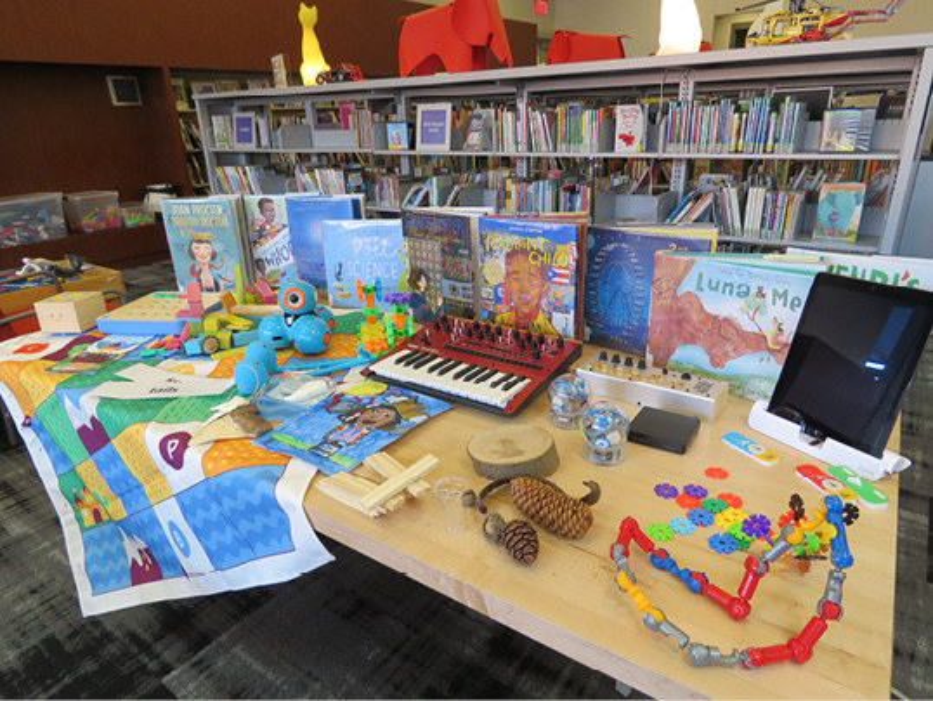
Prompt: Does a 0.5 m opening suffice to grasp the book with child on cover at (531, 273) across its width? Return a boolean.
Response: True

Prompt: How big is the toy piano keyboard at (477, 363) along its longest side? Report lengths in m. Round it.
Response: 0.4

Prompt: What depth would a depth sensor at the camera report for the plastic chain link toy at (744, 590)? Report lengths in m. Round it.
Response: 0.8

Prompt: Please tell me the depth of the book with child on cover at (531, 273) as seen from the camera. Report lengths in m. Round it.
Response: 1.3

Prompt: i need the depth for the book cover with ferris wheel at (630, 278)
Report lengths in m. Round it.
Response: 1.3

